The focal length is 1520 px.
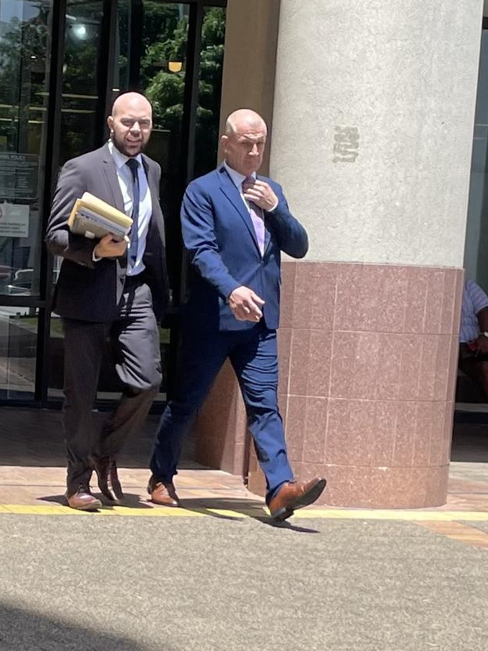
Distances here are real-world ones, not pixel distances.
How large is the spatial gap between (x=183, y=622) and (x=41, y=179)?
7063 millimetres

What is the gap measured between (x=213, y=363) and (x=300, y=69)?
5.55 ft

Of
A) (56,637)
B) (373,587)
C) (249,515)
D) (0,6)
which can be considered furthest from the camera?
(0,6)

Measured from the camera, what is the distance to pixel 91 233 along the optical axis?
676cm

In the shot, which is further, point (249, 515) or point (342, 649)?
point (249, 515)

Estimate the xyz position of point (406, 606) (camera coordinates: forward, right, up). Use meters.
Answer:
(5.83, 0.62, -1.08)

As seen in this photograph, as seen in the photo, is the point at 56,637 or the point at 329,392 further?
the point at 329,392

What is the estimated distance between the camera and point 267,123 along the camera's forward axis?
8.31 metres

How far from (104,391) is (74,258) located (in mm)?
5332

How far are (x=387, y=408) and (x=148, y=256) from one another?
1585 mm

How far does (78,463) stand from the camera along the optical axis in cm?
718

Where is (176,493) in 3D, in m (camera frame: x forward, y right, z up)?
(8.08, -0.36, -0.89)

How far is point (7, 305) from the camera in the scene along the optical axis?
1191 cm

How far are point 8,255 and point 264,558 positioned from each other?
595cm

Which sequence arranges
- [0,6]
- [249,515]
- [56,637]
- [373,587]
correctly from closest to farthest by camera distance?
[56,637] → [373,587] → [249,515] → [0,6]

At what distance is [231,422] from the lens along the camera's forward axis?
8842mm

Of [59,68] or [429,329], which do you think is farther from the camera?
[59,68]

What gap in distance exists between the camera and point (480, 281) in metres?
13.2

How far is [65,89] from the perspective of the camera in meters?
11.8

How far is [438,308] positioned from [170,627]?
324cm

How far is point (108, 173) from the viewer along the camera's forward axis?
710 centimetres

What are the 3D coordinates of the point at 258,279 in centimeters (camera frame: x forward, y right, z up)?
(718, 7, 22)

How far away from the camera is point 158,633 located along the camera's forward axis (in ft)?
16.9
